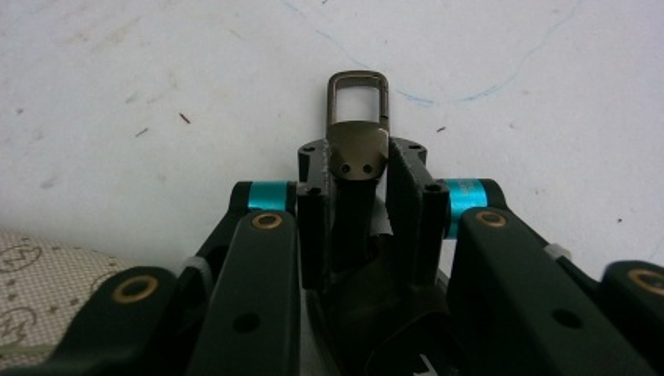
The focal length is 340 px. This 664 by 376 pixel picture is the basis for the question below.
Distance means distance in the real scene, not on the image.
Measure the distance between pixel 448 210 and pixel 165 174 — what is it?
8.8 cm

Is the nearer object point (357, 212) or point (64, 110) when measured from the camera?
point (357, 212)

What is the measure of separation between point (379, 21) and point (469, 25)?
3.6 centimetres

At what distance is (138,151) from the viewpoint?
0.370 ft

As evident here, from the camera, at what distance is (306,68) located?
12.7cm

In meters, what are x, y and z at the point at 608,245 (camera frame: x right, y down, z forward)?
(0.089, 0.018, 0.108)

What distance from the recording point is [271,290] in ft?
0.174

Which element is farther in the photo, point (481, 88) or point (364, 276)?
point (481, 88)

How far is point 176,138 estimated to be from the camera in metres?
0.115

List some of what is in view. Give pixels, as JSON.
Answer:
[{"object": "bronze metal clasp", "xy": [357, 118]}]

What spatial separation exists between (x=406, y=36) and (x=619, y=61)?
0.279ft

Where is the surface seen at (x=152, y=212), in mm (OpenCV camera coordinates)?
(-56, 8, 106)

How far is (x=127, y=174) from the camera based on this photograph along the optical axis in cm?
11.0

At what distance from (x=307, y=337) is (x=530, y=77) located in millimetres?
122

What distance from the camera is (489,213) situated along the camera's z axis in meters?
0.070

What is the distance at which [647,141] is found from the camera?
0.122 metres

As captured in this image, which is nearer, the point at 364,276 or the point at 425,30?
the point at 364,276

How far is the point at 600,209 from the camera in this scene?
112mm
